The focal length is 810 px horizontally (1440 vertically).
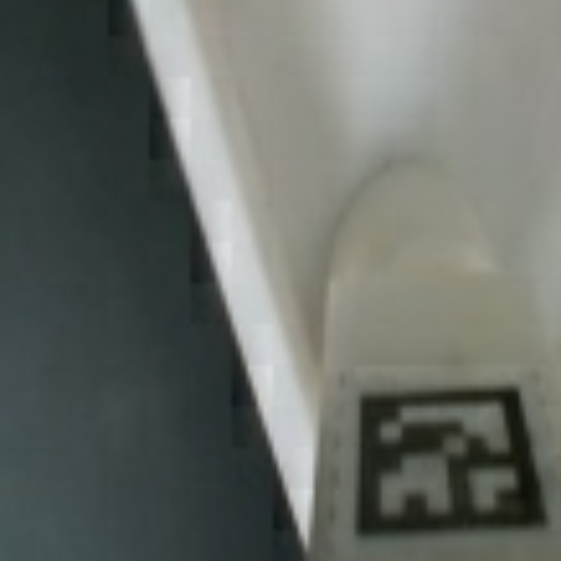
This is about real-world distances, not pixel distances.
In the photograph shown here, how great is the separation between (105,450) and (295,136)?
0.053 metres

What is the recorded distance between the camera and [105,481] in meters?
0.168

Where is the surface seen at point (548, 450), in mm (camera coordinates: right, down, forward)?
(28, 10, 82)

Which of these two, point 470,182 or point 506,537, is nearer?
point 506,537

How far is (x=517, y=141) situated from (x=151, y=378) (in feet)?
0.247

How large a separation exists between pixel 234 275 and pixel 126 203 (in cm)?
3.7

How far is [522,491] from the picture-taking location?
0.079 m

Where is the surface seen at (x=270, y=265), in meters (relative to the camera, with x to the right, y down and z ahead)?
(-0.002, -0.001, 0.136)

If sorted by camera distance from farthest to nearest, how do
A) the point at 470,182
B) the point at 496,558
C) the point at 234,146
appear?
the point at 470,182 > the point at 234,146 > the point at 496,558

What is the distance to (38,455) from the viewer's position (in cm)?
16.7

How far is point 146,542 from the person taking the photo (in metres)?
0.171

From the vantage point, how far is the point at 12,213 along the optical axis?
15.8cm

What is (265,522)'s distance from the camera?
171 mm

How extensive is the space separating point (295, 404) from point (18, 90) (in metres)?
0.061

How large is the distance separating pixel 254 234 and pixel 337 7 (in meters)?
0.032

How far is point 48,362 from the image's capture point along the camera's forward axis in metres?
0.163

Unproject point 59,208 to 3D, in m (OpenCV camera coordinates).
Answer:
(-0.040, -0.007, 0.158)

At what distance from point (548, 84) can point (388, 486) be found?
84mm

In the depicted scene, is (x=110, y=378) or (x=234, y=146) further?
(x=110, y=378)

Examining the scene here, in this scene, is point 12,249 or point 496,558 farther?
point 12,249

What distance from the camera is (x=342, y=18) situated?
14.6 cm

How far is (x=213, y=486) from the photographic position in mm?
169

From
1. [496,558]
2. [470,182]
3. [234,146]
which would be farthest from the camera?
[470,182]
